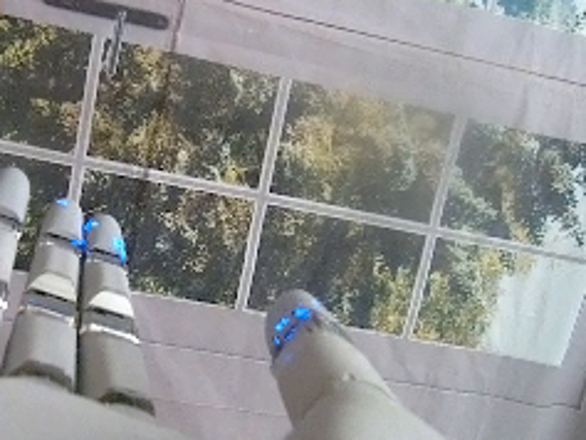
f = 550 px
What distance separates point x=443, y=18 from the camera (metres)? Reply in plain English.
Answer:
The estimated depth of point x=443, y=18 from the camera is 0.661 m.
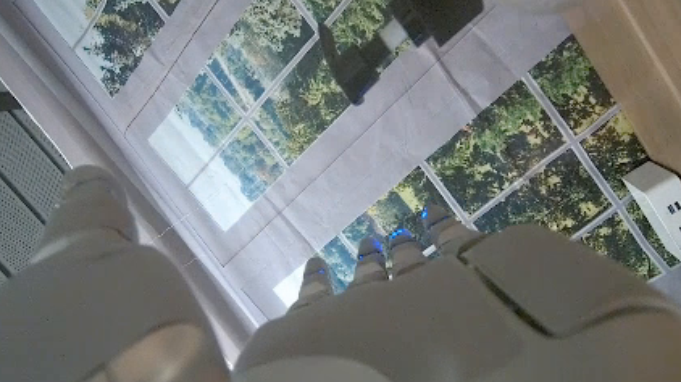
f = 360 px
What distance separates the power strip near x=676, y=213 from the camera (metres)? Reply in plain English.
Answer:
The estimated depth of the power strip near x=676, y=213 from the camera is 0.526 m.
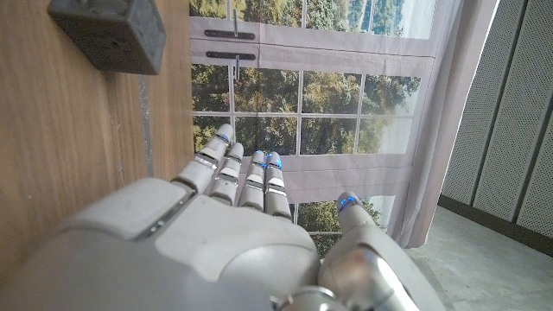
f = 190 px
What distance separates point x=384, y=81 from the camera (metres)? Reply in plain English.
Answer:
The estimated depth of point x=384, y=81 from the camera is 0.606 m.
